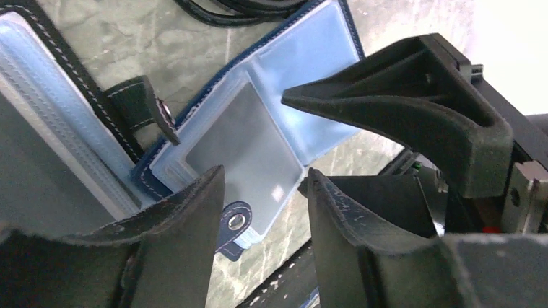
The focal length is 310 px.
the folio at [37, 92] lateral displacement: Left by 2.9 inches.
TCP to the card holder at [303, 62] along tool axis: 2.4 inches.
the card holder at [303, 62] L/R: Right.
